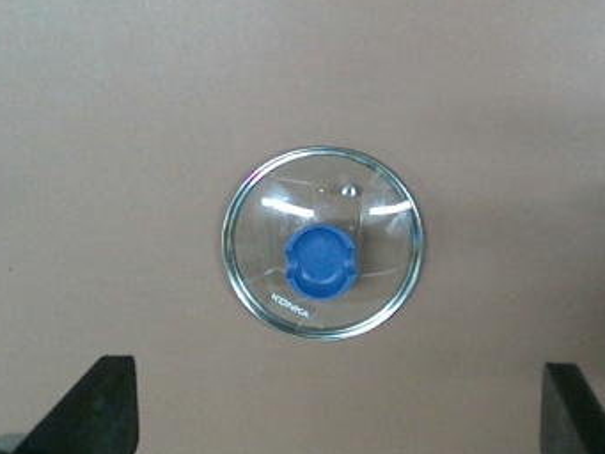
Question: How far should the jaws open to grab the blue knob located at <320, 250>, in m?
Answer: 0.05 metres

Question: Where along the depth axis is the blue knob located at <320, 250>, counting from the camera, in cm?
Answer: 54 centimetres

